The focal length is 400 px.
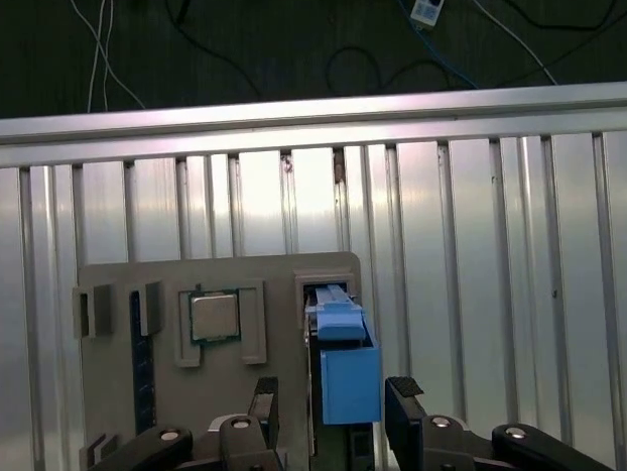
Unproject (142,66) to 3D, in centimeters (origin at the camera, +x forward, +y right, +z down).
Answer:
(115.3, -49.7, -49.3)

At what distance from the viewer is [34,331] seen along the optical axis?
29.9cm

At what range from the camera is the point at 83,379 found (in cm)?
29.1

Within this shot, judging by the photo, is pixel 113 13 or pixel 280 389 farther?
pixel 113 13

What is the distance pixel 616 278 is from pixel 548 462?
0.277 m

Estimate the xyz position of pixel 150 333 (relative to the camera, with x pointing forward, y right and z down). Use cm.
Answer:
(27.4, -11.3, 6.8)

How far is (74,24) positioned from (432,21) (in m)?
1.046

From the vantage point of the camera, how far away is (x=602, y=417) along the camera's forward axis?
0.303m

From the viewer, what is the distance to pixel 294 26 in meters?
1.154

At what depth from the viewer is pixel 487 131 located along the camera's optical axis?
0.307m

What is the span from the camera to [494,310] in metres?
0.305

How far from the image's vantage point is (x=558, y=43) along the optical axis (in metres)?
1.186

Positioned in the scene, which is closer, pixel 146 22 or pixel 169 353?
pixel 169 353

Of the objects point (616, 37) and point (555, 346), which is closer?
point (555, 346)

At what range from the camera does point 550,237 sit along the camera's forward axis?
0.309m

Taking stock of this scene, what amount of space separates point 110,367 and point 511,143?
346 millimetres

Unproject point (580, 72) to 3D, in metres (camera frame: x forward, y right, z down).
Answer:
(1.185, 0.788, -0.483)

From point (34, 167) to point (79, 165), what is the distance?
32 millimetres

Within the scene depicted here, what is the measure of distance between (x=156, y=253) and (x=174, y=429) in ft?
0.711

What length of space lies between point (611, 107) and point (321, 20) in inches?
40.00

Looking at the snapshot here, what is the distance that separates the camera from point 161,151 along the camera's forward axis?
30.4cm
